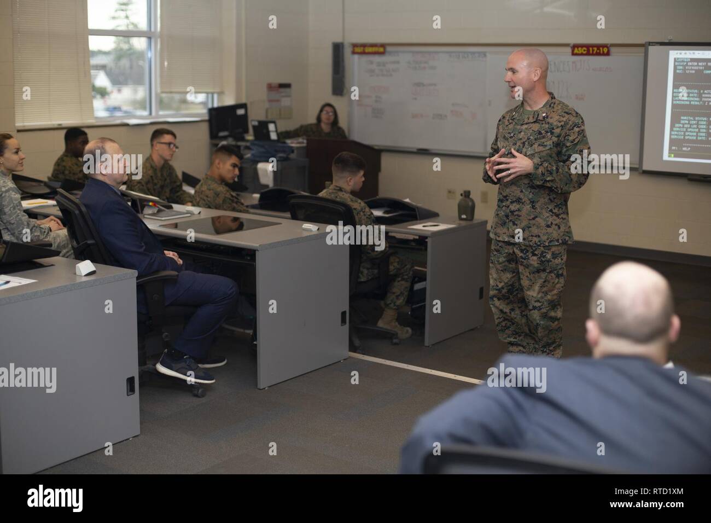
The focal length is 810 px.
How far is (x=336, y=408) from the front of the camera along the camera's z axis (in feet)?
12.1

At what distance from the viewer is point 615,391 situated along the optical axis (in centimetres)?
125

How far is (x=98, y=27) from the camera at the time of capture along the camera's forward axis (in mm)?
7215

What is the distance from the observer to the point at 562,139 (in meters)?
3.56

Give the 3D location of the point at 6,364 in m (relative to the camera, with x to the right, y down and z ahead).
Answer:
(-1.22, 0.36, 2.82)

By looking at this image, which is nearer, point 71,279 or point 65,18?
point 71,279

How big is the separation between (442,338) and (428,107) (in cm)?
388

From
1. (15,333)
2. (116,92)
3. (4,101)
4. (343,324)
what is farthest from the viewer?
(116,92)

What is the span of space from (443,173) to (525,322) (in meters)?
4.50

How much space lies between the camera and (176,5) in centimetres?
776

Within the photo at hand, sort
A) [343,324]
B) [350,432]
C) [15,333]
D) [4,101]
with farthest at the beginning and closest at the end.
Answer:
[4,101] → [343,324] → [350,432] → [15,333]

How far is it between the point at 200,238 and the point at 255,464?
4.40 feet

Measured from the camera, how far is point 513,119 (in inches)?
145

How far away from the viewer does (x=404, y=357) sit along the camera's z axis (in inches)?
176

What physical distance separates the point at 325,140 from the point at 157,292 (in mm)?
4462

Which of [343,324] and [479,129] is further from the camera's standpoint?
[479,129]

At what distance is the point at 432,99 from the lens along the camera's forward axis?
805 cm

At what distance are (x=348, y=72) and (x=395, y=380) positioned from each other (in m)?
5.28

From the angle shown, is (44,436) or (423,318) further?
(423,318)

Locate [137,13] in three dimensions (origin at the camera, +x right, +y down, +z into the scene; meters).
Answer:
(-2.05, -2.33, 7.58)

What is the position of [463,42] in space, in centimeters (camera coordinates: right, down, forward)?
(104, -210, 776)

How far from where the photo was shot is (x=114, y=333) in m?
3.19

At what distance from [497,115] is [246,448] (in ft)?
17.0
